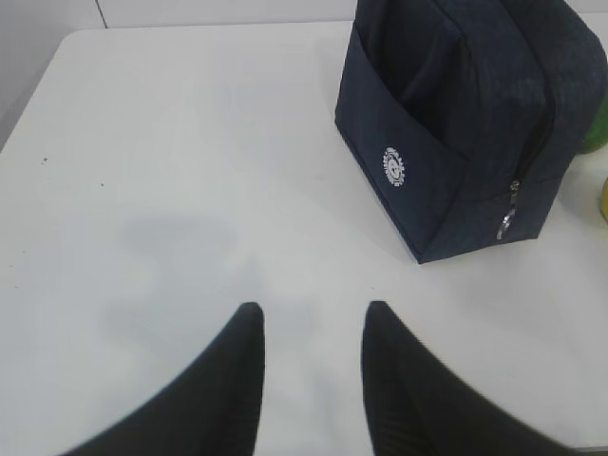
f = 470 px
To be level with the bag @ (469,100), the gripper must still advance 0.209 m.
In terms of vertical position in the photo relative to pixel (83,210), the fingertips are further down.
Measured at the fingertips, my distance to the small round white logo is 0.298 m.
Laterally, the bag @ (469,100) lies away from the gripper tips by 0.104 m right.
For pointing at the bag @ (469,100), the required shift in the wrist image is up.
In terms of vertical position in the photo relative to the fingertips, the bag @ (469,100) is further up.
